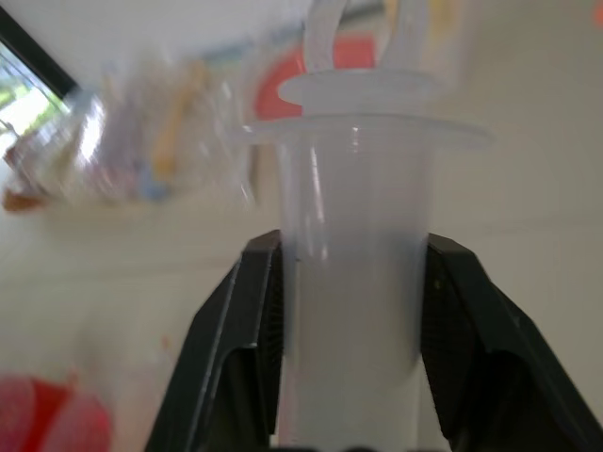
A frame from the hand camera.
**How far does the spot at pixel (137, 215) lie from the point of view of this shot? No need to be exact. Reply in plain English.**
Its depth is about 17 in.

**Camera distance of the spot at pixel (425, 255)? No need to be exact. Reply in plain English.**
Somewhere near 3 in.

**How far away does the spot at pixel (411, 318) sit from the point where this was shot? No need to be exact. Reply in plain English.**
The camera is 3 in from the spot at pixel (411, 318).

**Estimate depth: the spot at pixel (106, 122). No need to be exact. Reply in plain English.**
Around 19 in.

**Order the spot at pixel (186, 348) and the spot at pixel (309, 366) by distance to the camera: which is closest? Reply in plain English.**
The spot at pixel (186, 348) is nearer the lens.

